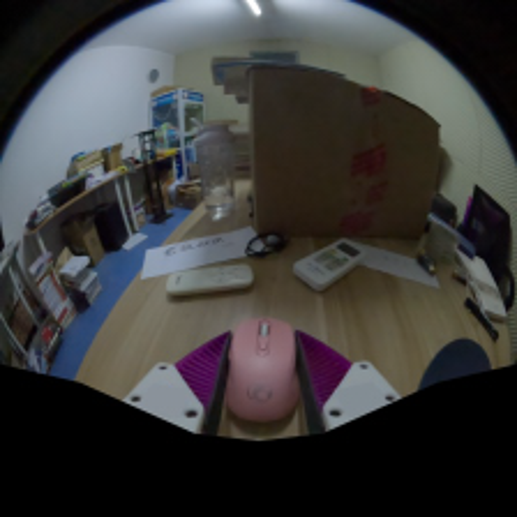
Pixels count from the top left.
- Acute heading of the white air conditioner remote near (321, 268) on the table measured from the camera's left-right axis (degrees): 32
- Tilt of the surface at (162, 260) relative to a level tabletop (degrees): 1
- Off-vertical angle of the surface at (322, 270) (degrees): 89
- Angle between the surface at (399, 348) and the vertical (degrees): 90
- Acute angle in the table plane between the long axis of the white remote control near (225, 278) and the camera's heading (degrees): 80
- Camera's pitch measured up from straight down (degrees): 55
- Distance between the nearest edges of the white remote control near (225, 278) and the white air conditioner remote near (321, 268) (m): 0.056
